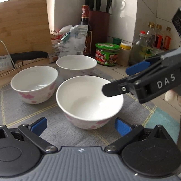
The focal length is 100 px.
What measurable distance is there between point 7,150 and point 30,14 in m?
0.396

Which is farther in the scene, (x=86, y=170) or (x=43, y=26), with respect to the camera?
(x=43, y=26)

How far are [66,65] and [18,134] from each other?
10.21 inches

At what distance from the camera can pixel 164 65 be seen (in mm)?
81

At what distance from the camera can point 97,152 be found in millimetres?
56

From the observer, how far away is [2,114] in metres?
0.164

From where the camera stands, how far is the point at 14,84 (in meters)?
0.184

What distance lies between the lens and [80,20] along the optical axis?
1.453 feet

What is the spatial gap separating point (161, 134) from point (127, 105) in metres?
0.162

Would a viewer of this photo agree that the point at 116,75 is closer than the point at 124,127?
No

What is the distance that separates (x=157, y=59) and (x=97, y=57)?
0.282m

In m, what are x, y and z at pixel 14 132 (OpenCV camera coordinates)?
(-0.072, 0.040, 0.074)

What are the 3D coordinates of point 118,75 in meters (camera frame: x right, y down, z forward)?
(0.101, -0.054, 0.362)

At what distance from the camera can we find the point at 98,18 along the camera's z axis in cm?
38.8

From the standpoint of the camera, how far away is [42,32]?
29.7 centimetres

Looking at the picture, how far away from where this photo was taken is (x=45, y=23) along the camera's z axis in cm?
29.4

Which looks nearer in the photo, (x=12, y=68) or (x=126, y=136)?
(x=126, y=136)

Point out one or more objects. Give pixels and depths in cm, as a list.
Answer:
- grey mat [12, 111]: 17.8 cm
